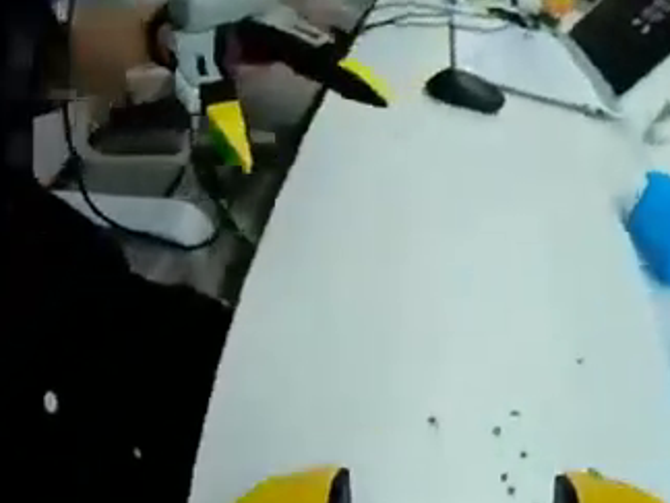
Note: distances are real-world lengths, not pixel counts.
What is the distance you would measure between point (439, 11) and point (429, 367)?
2.661ft

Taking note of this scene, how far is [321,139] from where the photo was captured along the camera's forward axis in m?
0.425

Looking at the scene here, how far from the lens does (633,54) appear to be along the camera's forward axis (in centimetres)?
50.8

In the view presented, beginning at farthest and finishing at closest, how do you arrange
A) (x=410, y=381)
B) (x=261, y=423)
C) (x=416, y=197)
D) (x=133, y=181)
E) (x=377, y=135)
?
(x=133, y=181)
(x=377, y=135)
(x=416, y=197)
(x=410, y=381)
(x=261, y=423)

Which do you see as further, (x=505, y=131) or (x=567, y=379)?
(x=505, y=131)

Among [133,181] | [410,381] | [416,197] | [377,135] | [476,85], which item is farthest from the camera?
[133,181]

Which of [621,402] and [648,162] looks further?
[648,162]

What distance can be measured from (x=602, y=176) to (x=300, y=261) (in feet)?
1.188

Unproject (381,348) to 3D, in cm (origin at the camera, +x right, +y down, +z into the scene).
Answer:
(2.8, 6.1, 26.8)

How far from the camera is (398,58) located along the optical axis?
59.3 cm

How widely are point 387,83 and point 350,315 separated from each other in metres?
0.354

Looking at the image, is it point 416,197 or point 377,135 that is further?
point 377,135

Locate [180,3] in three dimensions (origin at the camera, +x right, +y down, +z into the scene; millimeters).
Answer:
(-120, -171, 261)

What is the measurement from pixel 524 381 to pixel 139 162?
0.888m

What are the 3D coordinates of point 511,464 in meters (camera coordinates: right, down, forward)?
(0.096, 0.124, 0.215)

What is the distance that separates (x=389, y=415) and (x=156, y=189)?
76.1 centimetres

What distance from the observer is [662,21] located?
46.8 centimetres

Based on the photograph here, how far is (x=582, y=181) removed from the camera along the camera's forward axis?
0.419 metres

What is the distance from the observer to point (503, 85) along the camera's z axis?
55.5cm

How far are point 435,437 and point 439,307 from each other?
95mm

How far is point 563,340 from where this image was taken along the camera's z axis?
27.5 cm

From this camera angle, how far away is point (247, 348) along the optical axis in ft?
0.868

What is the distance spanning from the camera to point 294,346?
0.878 feet
